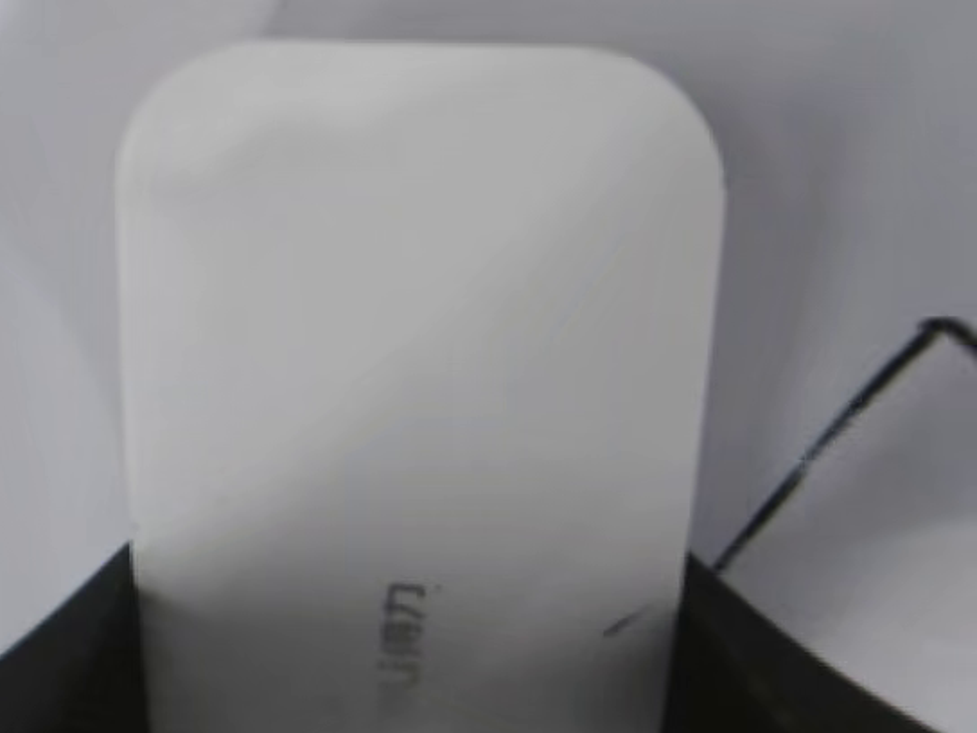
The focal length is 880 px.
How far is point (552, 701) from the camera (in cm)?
10.0
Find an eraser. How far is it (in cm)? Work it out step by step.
Position in the image: (421, 324)
Opposite edges: (126, 451), (697, 451)
Size in the image = 697 - 126 = 571 px
True size ≈ 6.1 cm
Depth = focal length * true size / size in the image = 880 * 6.1 / 571 = 9.4 cm
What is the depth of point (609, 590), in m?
0.097
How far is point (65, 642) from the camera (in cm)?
8.8
